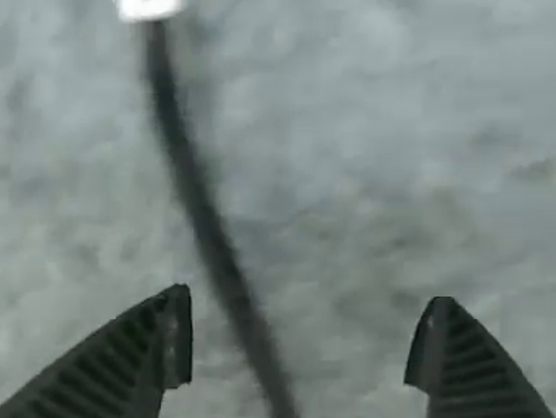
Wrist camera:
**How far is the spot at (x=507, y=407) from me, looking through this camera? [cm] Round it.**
10 centimetres

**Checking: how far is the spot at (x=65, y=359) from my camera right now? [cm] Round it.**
10 centimetres

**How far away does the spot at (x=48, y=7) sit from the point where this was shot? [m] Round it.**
0.11 metres

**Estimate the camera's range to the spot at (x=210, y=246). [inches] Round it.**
5 inches

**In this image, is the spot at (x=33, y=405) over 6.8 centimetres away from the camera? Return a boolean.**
true

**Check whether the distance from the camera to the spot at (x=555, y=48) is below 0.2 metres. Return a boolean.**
true

